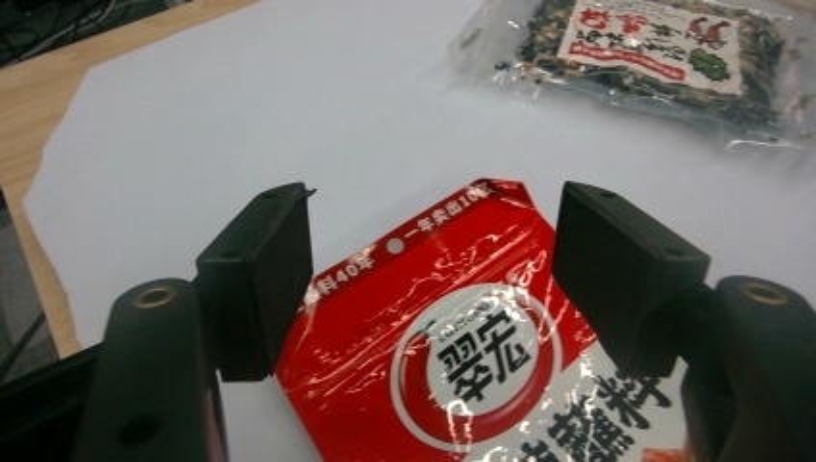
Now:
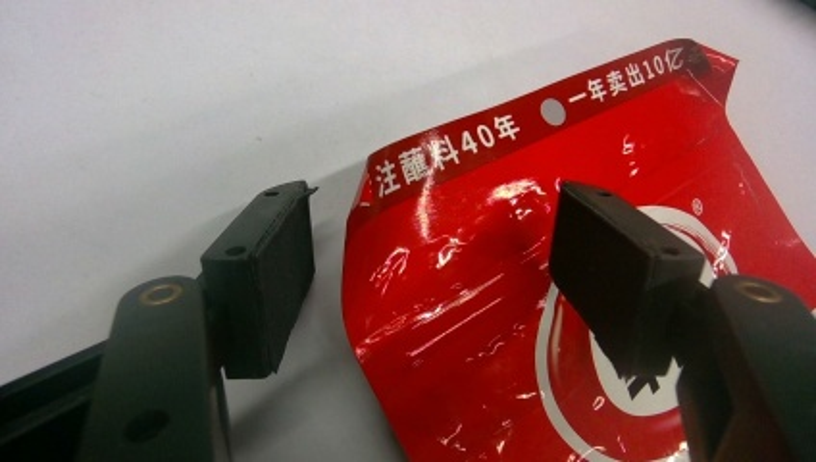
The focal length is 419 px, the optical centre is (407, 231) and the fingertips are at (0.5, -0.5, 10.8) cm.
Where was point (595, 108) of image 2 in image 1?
[425, 236]
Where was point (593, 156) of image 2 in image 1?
[423, 268]
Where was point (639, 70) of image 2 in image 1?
[457, 203]
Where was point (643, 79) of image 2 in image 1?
[461, 208]
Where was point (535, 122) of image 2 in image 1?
[384, 254]
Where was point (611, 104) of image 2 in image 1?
[436, 231]
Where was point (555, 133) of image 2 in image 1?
[396, 258]
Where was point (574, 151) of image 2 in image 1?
[412, 265]
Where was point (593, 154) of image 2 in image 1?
[423, 266]
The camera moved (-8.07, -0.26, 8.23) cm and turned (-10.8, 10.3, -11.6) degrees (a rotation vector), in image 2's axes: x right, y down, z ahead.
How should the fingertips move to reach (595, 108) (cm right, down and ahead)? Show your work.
Same point in image 1: (425, 236)
Lens distortion: small
Corrected for the turn = (425, 236) rotated by (10.8, -10.3, 11.6) degrees = (356, 152)
Disparity in x = 356 − 595 = -239 px
Pixels from centre = 356 − 407 = -51 px
Depth = (focal length × move right − pixels from centre × move ahead) ÷ disparity = (419 × (-8.07) − (-51) × 8.23) ÷ (-239) = (-3381.33 − (-419.73)) ÷ (-239) = -2961.6 ÷ (-239) = 12.4 cm
Right of the camera = (x − centre x) × depth ÷ focal length = (595 − 407) × 12.4 ÷ 419 = 5.6 cm
Down from the camera = (y − centre y) × depth ÷ focal length = (108 − 231) × 12.4 ÷ 419 = -3.6 cm
Offset = (right, down, depth) − fingertips = (5.6, -3.6, 12.4) − (0.5, -0.5, 10.8) = (5.1, -3.1, 1.6) cm
Between the fingers? no
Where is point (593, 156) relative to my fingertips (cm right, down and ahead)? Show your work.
Same point in image 1: (423, 268)
Lens distortion: small
Corrected for the turn = (423, 268) rotated by (10.8, -10.3, 11.6) degrees = (348, 184)
Disparity in x = 348 − 593 = -245 px
Pixels from centre = 348 − 407 = -59 px
Depth = (focal length × move right − pixels from centre × move ahead) ÷ disparity = (419 × (-8.07) − (-59) × 8.23) ÷ (-245) = (-3381.33 − (-485.57)) ÷ (-245) = -2895.76 ÷ (-245) = 11.8 cm
Right of the camera = (x − centre x) × depth ÷ focal length = (593 − 407) × 11.8 ÷ 419 = 5.2 cm
Down from the camera = (y − centre y) × depth ÷ focal length = (156 − 231) × 11.8 ÷ 419 = -2.1 cm
Offset = (right, down, depth) − fingertips = (5.2, -2.1, 11.8) − (0.5, -0.5, 10.8) = (4.7, -1.6, 1.0) cm
Between the fingers? maybe
